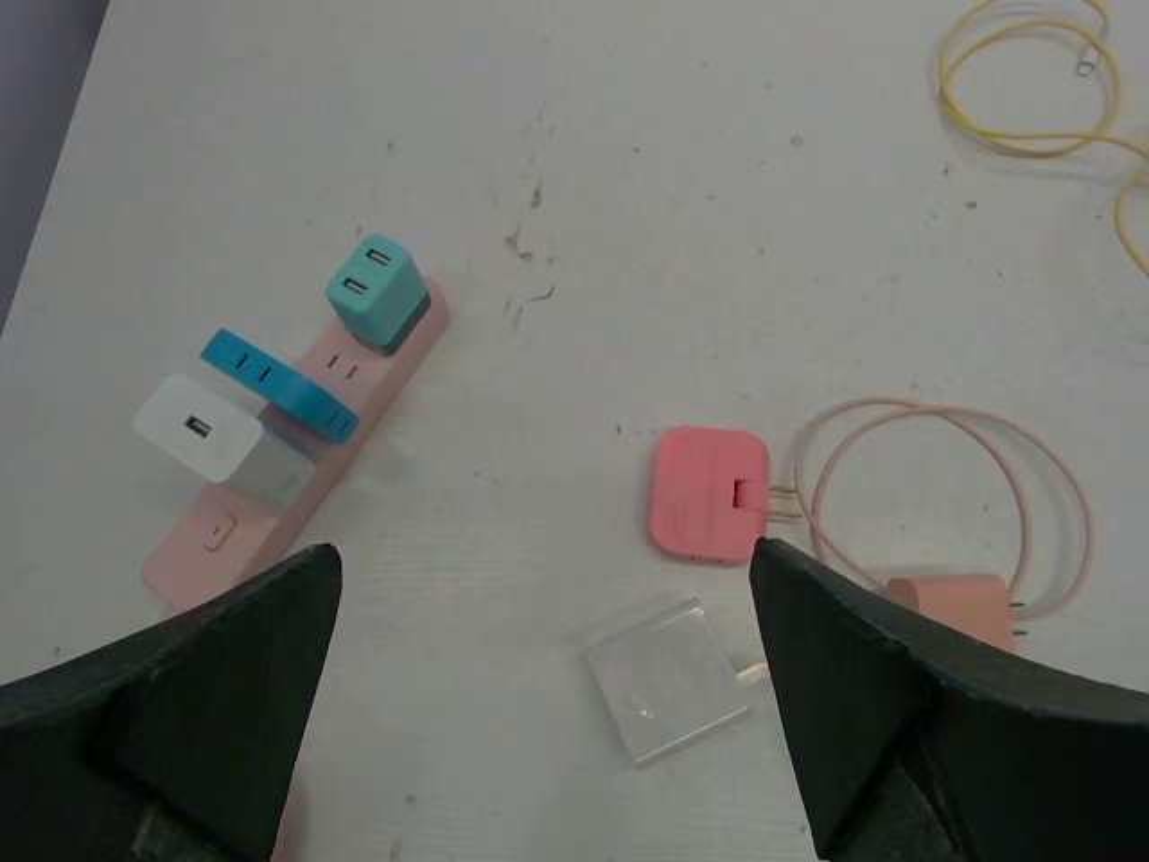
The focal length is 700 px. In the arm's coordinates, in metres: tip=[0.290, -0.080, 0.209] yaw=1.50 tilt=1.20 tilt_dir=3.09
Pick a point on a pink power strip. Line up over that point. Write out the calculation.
Pink power strip: at (225, 539)
Going straight down, the gripper lands at: (589, 634)
Offset right in the image ≈ -0.170 m
Offset up in the image ≈ 0.042 m
Image right, in the arm's axes = (cos(yaw), sin(yaw)) = (cos(1.50), sin(1.50)) = (0.071, 0.997)
Image up, in the arm's axes = (-sin(yaw), cos(yaw)) = (-0.997, 0.071)
Move = offset right × image right + offset up × image up = -0.170 × (0.071, 0.997) + 0.042 × (-0.997, 0.071) = (-0.054, -0.167) m
Target = tip + move = (0.290, -0.080) + (-0.054, -0.167) = (0.236, -0.247) m
Distance to move = √((-0.054)² + (-0.167)²) = 0.176 m
Lined up already (within 0.02 m)? 0.176 ≥ 0.02, so no
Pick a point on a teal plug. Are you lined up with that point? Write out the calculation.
Teal plug: at (377, 291)
Going straight down, the gripper lands at: (589, 634)
Offset right in the image ≈ -0.092 m
Offset up in the image ≈ 0.145 m
Image right, in the arm's axes = (cos(yaw), sin(yaw)) = (cos(1.50), sin(1.50)) = (0.071, 0.997)
Image up, in the arm's axes = (-sin(yaw), cos(yaw)) = (-0.997, 0.071)
Move = offset right × image right + offset up × image up = -0.092 × (0.071, 0.997) + 0.145 × (-0.997, 0.071) = (-0.151, -0.081) m
Target = tip + move = (0.290, -0.080) + (-0.151, -0.081) = (0.139, -0.161) m
Distance to move = √((-0.151)² + (-0.081)²) = 0.171 m
Lined up (within 0.02 m)? 0.171 ≥ 0.02, so no
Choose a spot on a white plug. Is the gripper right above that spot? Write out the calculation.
White plug: at (201, 430)
Going straight down, the gripper lands at: (589, 634)
Offset right in the image ≈ -0.158 m
Offset up in the image ≈ 0.076 m
Image right, in the arm's axes = (cos(yaw), sin(yaw)) = (cos(1.50), sin(1.50)) = (0.071, 0.997)
Image up, in the arm's axes = (-sin(yaw), cos(yaw)) = (-0.997, 0.071)
Move = offset right × image right + offset up × image up = -0.158 × (0.071, 0.997) + 0.076 × (-0.997, 0.071) = (-0.087, -0.152) m
Target = tip + move = (0.290, -0.080) + (-0.087, -0.152) = (0.203, -0.232) m
Distance to move = √((-0.087)² + (-0.152)²) = 0.175 m
Lined up (within 0.02 m)? 0.175 ≥ 0.02, so no
